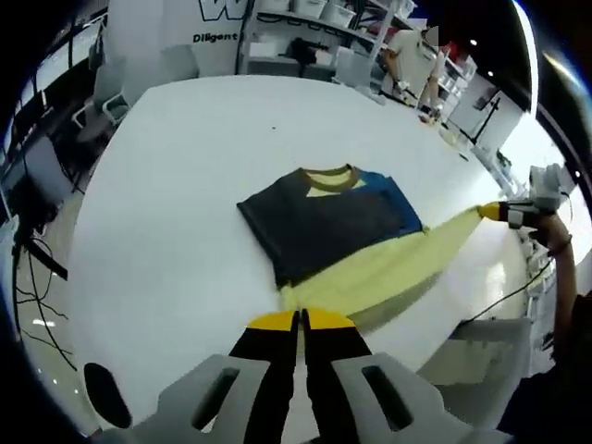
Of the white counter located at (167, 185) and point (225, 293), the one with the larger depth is the white counter located at (167, 185).
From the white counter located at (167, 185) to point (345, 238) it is 12.7 inches.
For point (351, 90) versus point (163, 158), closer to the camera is point (163, 158).
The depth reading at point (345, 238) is 12.0 inches.
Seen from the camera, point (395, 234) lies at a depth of 13.2 inches.
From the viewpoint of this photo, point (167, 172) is 12.0 inches away.
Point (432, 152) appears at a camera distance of 27.6 inches.
